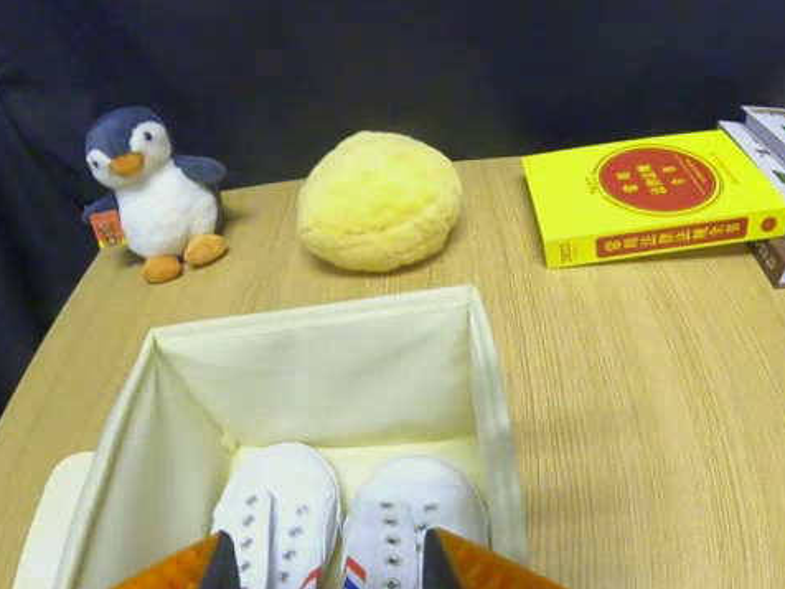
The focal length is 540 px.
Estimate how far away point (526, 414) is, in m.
0.389
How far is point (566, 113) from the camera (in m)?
0.649
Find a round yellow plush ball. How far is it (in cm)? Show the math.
Location: (378, 207)
Edges: (297, 202), (460, 202)
Size in pixels = 460 - 297 = 163 px
Actual size ≈ 15.9 cm
Depth = focal length × actual size / size in pixels = 540 × 15.9 / 163 = 52.7 cm
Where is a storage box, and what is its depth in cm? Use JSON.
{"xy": [363, 376], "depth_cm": 32.3}
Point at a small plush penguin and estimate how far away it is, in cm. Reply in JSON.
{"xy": [157, 182], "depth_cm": 57.8}
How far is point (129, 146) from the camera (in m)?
0.531
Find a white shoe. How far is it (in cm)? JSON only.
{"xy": [276, 512], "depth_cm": 30.3}
